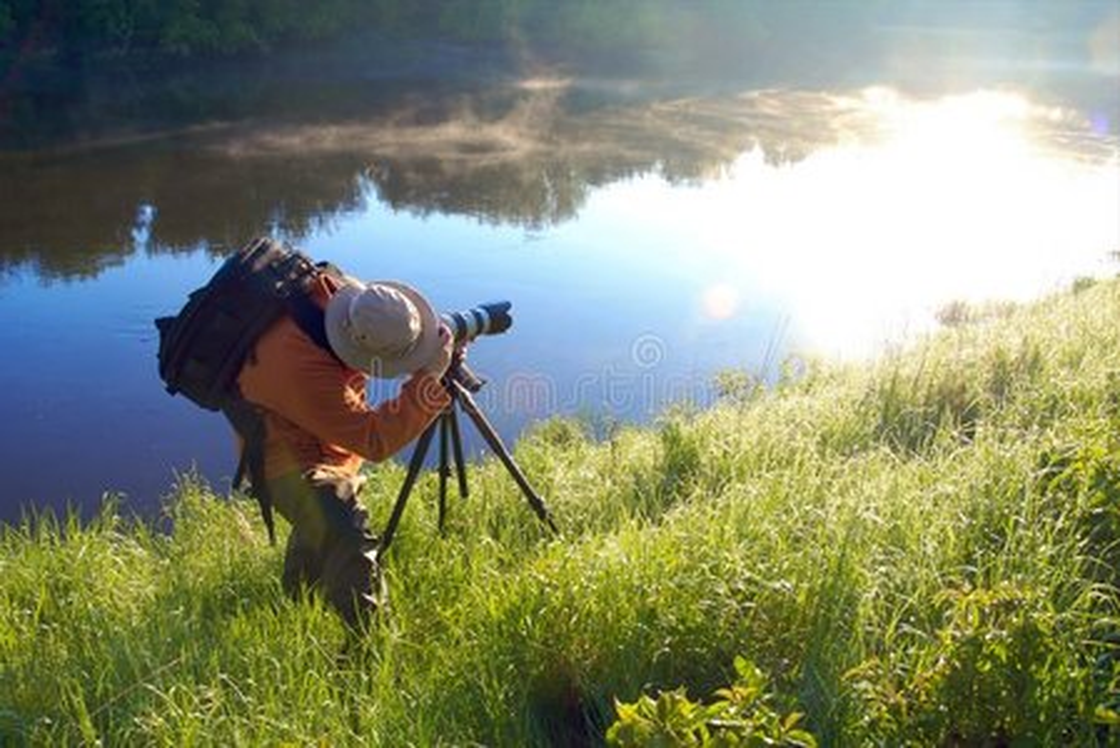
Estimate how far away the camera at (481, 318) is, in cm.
320.5
